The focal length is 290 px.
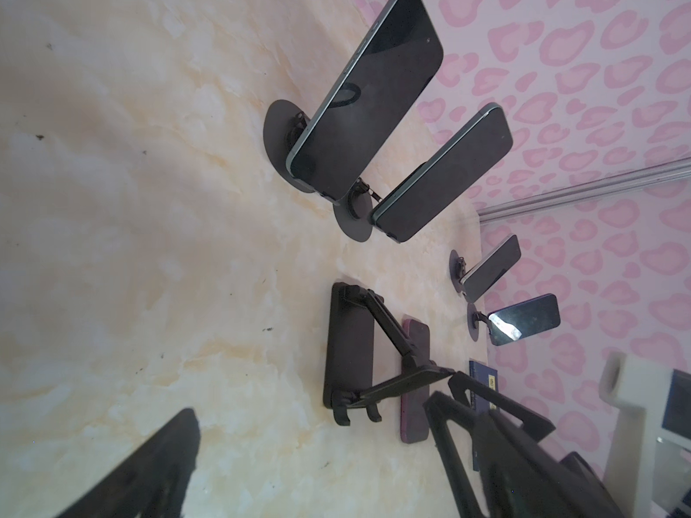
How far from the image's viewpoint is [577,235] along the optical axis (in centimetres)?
77.4

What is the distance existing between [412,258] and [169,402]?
0.379 meters

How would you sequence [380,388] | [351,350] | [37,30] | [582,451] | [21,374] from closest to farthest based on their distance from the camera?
[21,374]
[37,30]
[380,388]
[351,350]
[582,451]

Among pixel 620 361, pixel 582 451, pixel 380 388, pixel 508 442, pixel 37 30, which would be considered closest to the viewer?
pixel 508 442

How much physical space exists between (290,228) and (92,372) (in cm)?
16.8

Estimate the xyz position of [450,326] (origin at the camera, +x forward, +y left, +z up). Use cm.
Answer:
(56.7, -19.9, -12.1)

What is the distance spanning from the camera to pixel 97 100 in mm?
163

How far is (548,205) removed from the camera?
81.4cm

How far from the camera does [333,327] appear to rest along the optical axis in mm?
290

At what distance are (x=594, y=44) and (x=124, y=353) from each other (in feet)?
2.427

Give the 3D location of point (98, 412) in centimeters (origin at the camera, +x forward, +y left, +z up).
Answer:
(14.6, 12.6, -7.3)

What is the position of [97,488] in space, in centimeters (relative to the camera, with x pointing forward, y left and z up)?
(6.2, 5.4, -4.7)

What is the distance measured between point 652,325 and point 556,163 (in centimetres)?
38.4

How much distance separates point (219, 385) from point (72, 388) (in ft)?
0.256

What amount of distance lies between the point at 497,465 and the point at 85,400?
7.17 inches

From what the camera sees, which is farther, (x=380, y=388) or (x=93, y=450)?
(x=380, y=388)

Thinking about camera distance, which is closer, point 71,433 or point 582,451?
point 71,433

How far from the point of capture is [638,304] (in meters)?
0.664

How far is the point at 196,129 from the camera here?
0.686 ft

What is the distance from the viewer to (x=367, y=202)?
0.373 metres

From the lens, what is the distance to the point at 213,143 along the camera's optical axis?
0.219 metres

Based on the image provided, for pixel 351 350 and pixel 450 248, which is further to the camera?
pixel 450 248

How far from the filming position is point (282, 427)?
23.3 centimetres
